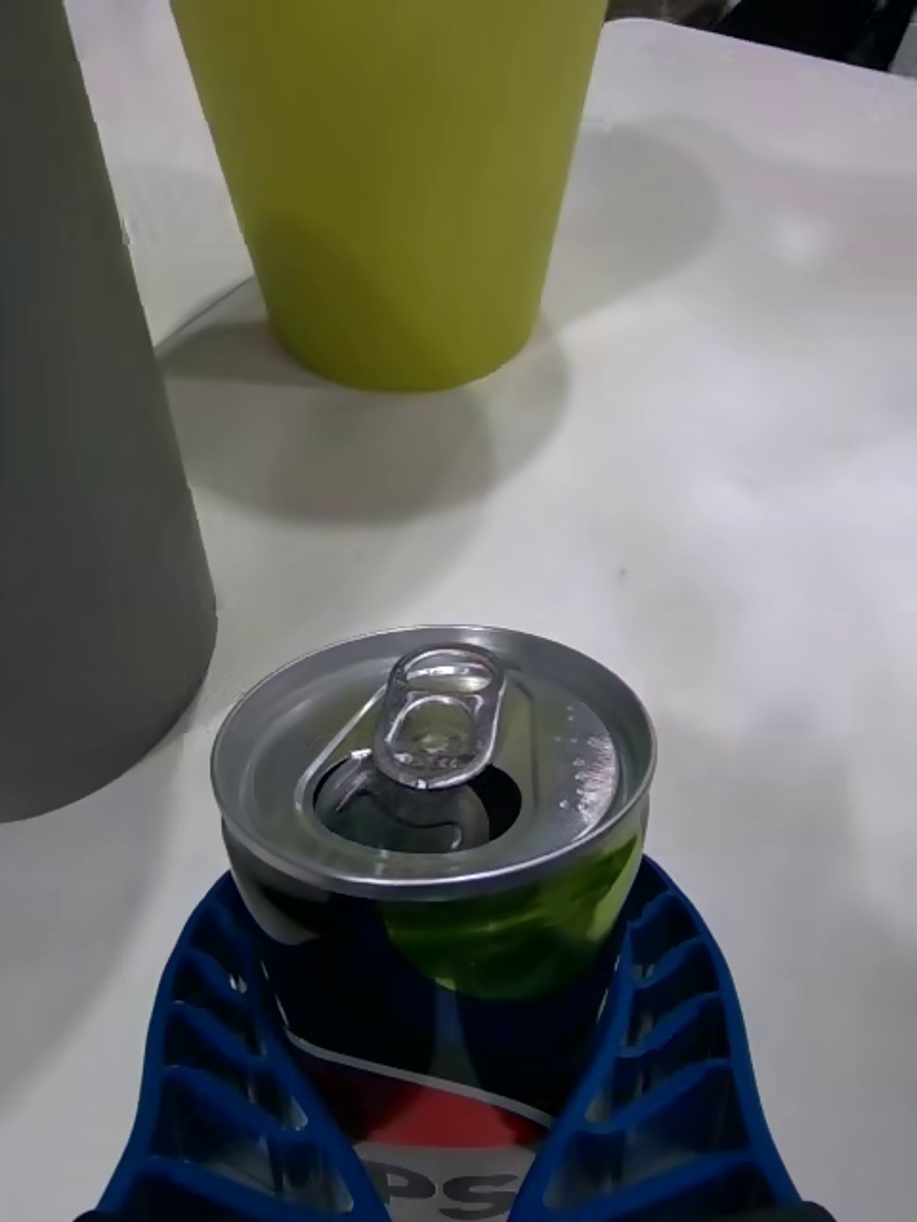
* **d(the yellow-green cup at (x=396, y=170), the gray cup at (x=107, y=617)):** 21cm
